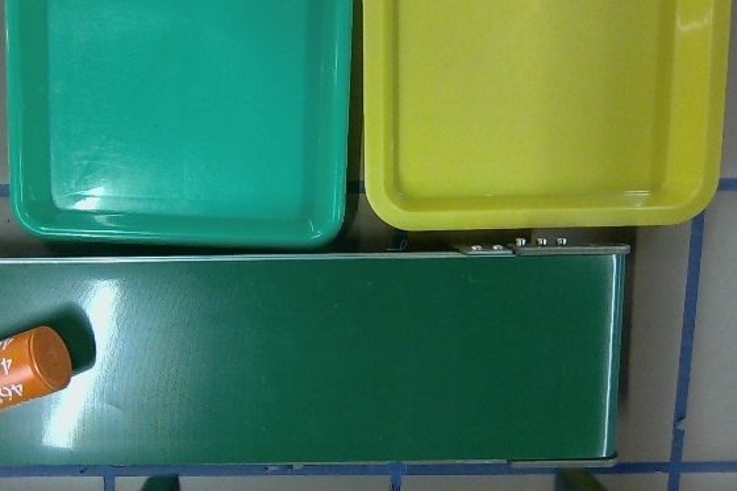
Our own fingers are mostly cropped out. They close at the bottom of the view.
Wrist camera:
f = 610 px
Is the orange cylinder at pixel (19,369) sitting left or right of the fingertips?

Left

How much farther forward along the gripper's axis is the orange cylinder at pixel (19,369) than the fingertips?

24.3 cm

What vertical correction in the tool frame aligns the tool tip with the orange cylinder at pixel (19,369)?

3.9 cm down

